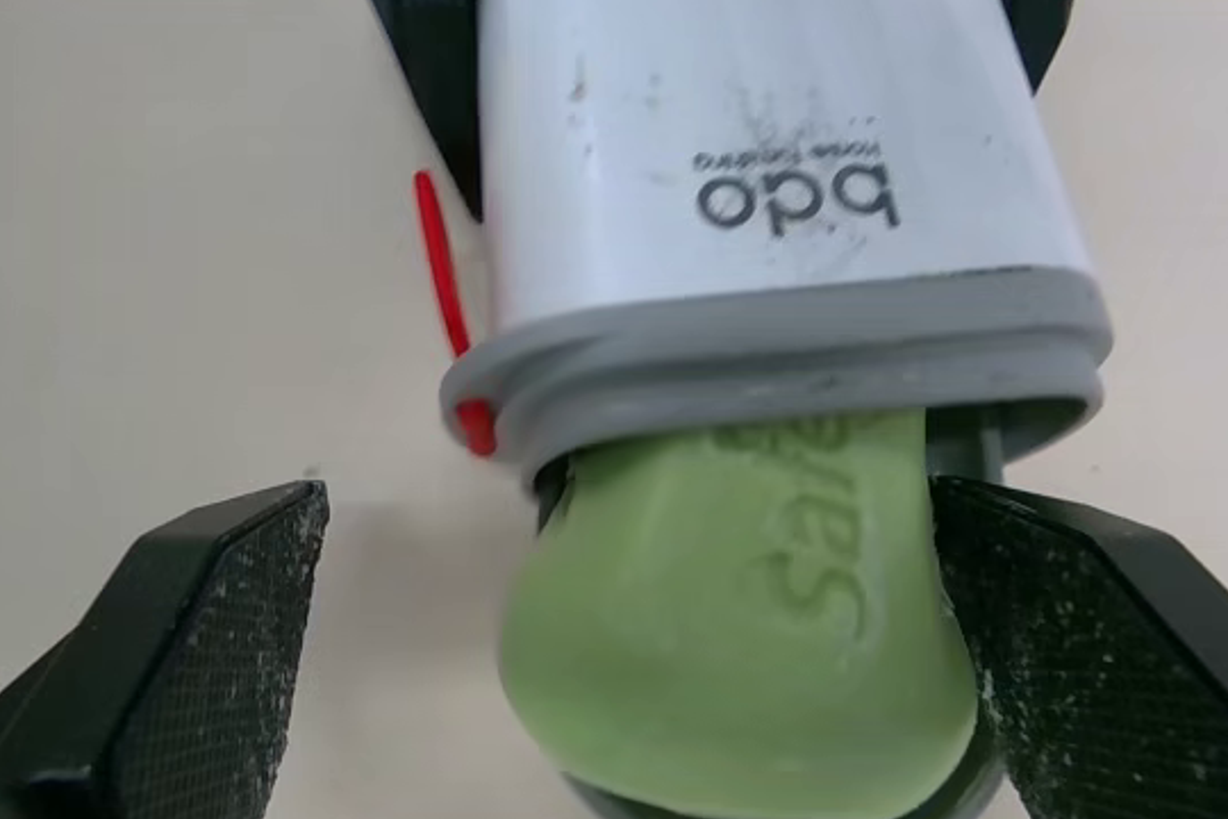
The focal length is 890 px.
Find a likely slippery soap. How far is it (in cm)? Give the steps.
Position in the image: (756, 626)
Edges: (501, 660), (947, 612)
Apparent span = √((947 - 501)² + (660 - 612)²) = 449 px
True span ≈ 4.4 cm
Distance from the camera = focal length · true span / apparent span = 890 · 4.4 / 449 = 8.7 cm
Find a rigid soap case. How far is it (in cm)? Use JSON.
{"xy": [767, 126], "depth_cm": 9.0}
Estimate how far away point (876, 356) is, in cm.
8.3
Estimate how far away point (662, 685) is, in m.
0.082
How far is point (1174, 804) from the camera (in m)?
0.063
